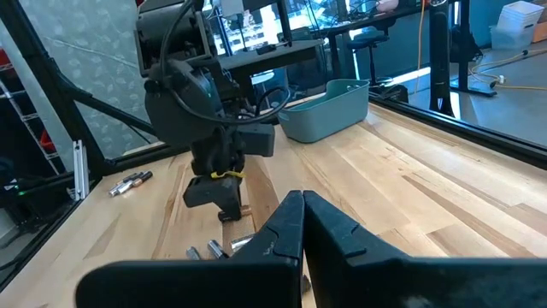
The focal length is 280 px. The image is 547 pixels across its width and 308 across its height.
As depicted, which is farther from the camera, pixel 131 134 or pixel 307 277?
pixel 131 134

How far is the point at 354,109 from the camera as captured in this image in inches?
23.45

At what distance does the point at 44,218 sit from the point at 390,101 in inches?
125.86

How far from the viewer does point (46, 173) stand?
231.6cm

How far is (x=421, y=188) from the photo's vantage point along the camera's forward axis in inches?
14.42

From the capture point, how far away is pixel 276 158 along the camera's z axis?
1.835 ft

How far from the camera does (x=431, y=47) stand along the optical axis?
219.6 centimetres

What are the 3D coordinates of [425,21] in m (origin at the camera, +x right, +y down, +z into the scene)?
(1.238, -1.127, 2.352)

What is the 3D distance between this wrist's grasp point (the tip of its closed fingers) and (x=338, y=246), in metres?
0.046

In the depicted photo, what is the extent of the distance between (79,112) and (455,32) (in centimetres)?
333.9

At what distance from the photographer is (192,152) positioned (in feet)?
1.111

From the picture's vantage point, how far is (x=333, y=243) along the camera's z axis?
6.6 centimetres

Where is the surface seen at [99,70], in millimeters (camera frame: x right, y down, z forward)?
(-1335, -619, 2044)

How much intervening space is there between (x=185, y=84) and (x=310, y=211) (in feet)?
0.651

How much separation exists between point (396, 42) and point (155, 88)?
12.320ft

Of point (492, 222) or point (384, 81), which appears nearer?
point (492, 222)

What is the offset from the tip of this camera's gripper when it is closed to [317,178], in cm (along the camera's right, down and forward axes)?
(5.1, 2.0, 34.3)

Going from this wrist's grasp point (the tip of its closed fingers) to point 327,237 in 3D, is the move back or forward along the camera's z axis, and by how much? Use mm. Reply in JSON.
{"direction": "back", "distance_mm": 39}

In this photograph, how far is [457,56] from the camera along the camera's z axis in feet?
9.599

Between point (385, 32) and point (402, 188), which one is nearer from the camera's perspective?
point (402, 188)

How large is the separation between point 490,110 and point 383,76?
140.2 cm

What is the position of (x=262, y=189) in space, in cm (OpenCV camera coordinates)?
(-2.8, 5.8, 46.2)

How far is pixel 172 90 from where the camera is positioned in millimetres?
242

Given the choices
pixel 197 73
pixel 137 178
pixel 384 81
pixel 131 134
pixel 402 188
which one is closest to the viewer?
pixel 197 73

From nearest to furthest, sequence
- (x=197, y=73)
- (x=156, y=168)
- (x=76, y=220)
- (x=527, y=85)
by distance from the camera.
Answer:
(x=197, y=73) → (x=76, y=220) → (x=156, y=168) → (x=527, y=85)

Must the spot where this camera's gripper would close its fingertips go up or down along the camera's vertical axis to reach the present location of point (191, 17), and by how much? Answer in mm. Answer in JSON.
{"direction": "up", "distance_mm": 163}

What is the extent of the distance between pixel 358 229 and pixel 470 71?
419.0 centimetres
